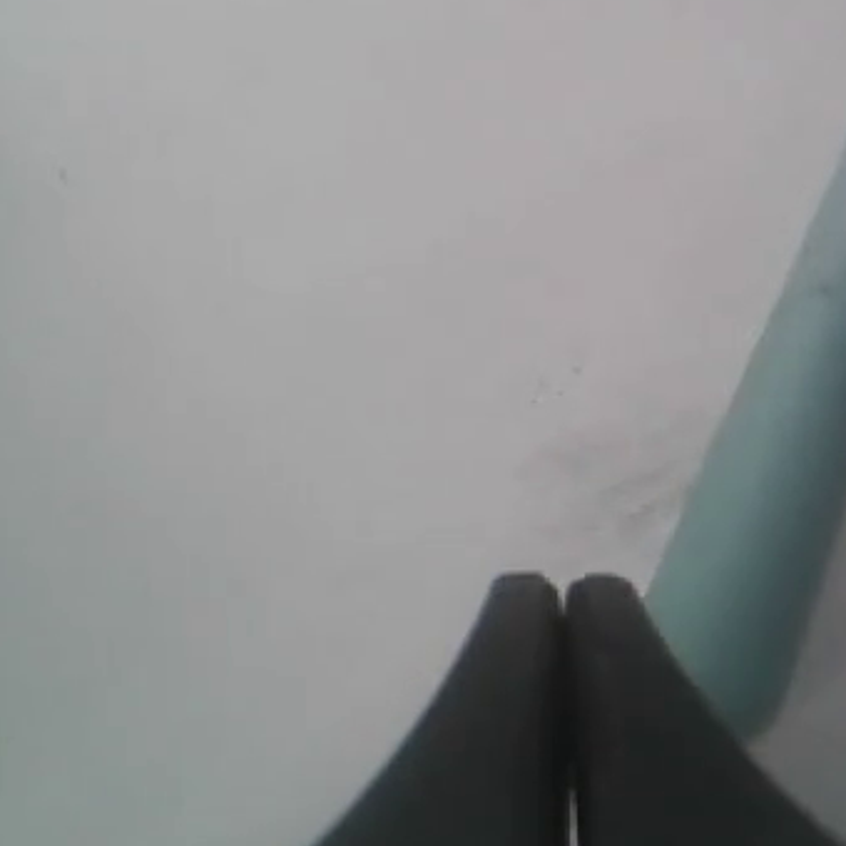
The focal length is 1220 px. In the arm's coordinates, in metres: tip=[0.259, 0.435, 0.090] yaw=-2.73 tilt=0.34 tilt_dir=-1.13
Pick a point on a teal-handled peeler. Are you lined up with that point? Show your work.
Teal-handled peeler: pixel (740, 571)
Going straight down, the gripper lands at: (548, 548)
Gap right in the image ~ 0.027 m
Gap up in the image ~ 0.001 m
Image right, in the arm's axes = (cos(yaw), sin(yaw)) = (cos(-2.73), sin(-2.73)) = (-0.916, -0.400)
Image up, in the arm's axes = (-sin(yaw), cos(yaw)) = (0.400, -0.916)
Move = gap right * image right + gap up * image up = 0.027 * (-0.916, -0.400) + 0.001 * (0.400, -0.916) = (-0.024, -0.012) m
Target = tip + move = (0.259, 0.435) + (-0.024, -0.012) = (0.235, 0.423) m
Distance to move = sqrt((-0.024)**2 + (-0.012)**2) = 0.027 m
Lined up (within 0.02 m)? 0.027 >= 0.02, so no
